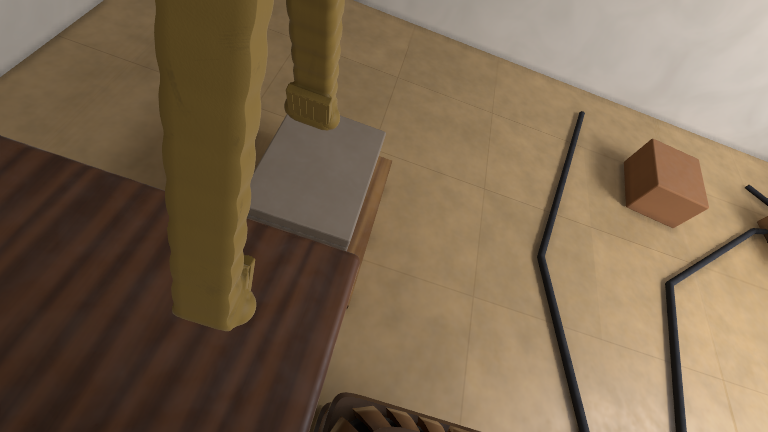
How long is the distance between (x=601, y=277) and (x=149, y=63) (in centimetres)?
238.6

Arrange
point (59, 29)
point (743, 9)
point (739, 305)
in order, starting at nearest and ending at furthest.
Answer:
point (59, 29), point (739, 305), point (743, 9)

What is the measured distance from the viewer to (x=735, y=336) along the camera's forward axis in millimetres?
1849

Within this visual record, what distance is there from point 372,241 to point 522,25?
179.4 centimetres

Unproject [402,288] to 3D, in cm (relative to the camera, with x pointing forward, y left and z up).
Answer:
(154.3, -7.5, -29.2)

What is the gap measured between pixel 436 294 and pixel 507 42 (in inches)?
72.98

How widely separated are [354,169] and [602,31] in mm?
2018

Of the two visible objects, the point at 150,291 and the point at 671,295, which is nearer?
the point at 150,291

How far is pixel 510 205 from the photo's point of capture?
1928mm

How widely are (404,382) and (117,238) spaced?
1.06 m

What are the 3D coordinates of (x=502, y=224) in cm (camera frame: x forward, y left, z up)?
(184.9, -57.3, -4.1)

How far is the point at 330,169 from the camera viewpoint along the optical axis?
128.4 cm

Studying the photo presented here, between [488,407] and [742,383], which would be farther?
[742,383]

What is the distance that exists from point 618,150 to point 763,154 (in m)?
1.30

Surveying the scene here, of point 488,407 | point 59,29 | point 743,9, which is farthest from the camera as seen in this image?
point 743,9

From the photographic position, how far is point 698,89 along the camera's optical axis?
8.166 feet

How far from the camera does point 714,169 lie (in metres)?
2.56

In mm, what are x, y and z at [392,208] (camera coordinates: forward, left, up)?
(1736, -39, 34)

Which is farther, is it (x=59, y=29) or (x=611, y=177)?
(x=611, y=177)

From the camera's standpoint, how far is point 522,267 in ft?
5.73

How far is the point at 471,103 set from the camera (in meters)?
2.28

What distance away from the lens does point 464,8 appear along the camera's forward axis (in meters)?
2.42

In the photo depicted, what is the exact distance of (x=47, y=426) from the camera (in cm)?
45.3
